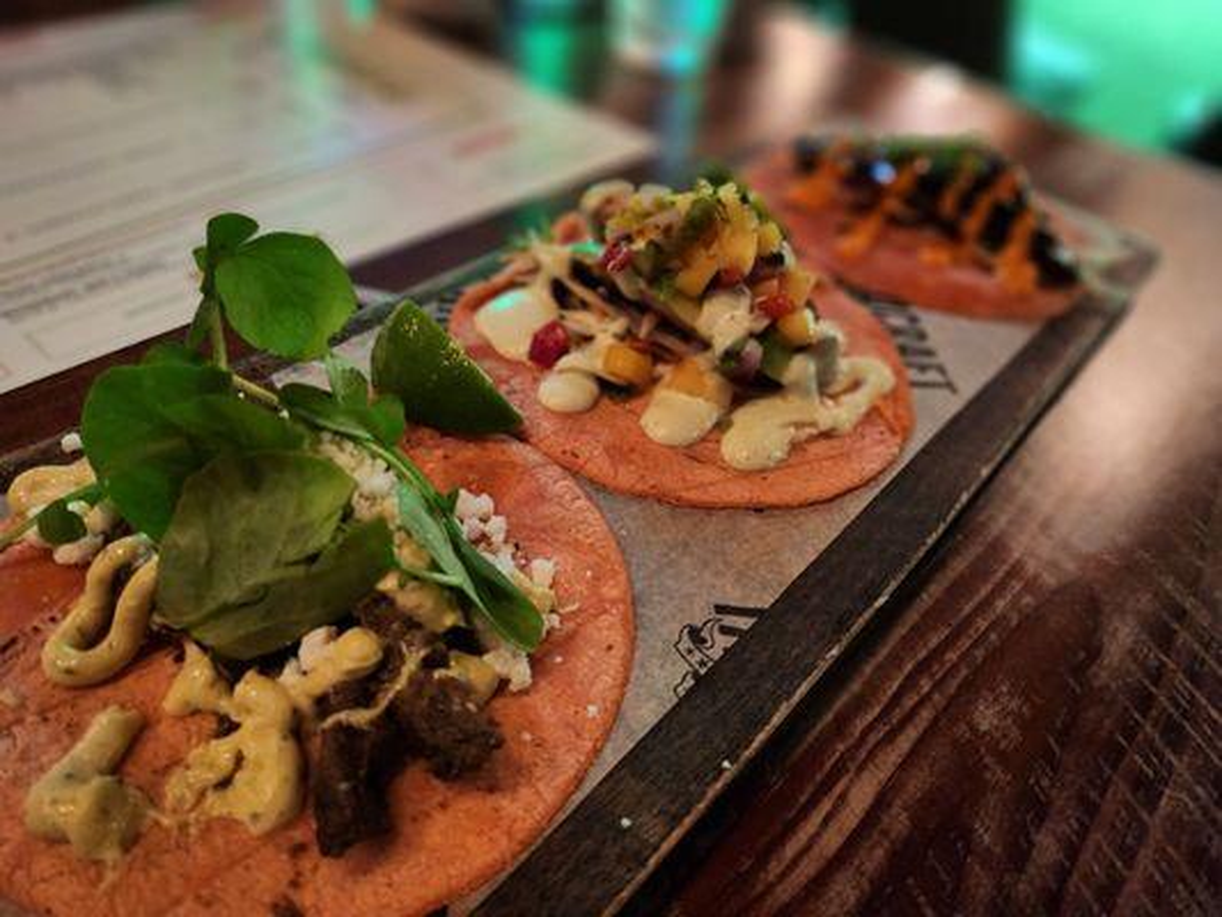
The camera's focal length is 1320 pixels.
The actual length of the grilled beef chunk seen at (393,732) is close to 51 mm.
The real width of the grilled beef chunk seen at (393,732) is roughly 34 mm.
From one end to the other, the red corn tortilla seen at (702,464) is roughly 126 mm.
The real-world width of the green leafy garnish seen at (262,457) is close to 82 mm.
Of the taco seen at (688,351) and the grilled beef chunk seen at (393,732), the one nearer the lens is the grilled beef chunk.
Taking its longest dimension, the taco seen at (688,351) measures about 126 mm.
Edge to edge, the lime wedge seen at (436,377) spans 22 mm.
